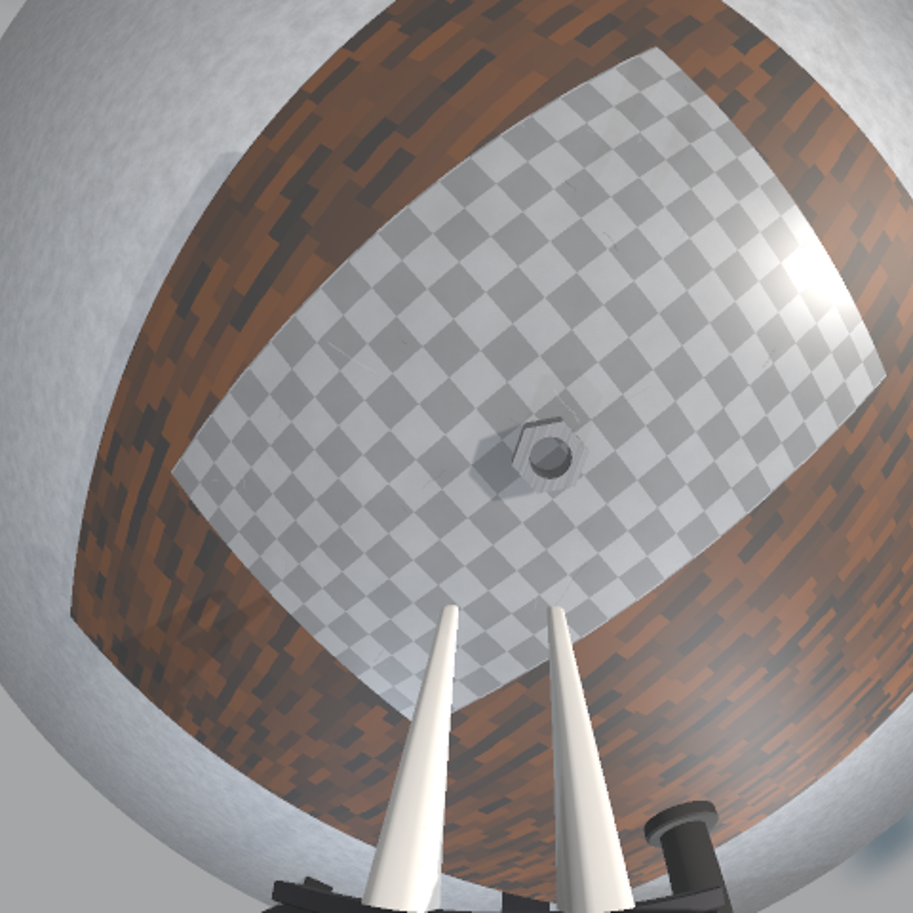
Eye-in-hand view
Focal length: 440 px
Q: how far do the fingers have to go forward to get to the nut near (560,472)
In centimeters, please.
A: 11.6 centimeters
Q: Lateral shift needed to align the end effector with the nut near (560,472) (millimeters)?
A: right by 33 millimeters
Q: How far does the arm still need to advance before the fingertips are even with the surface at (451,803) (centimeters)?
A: 0.6 centimeters
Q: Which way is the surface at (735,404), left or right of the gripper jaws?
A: right
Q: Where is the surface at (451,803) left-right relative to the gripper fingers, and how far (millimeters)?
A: left by 52 millimeters
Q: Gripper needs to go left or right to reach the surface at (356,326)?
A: left
